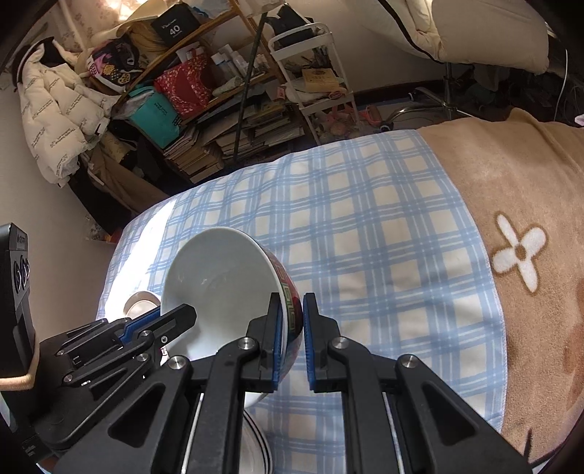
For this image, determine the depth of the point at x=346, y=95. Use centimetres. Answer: 61.9 centimetres.
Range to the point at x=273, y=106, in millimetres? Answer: 853 millimetres.
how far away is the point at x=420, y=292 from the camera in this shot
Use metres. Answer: 0.189 metres.
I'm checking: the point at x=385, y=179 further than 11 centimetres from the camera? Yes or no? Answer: Yes.
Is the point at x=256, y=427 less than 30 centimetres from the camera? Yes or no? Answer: Yes.
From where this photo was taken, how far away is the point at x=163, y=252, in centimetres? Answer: 39.4 centimetres.
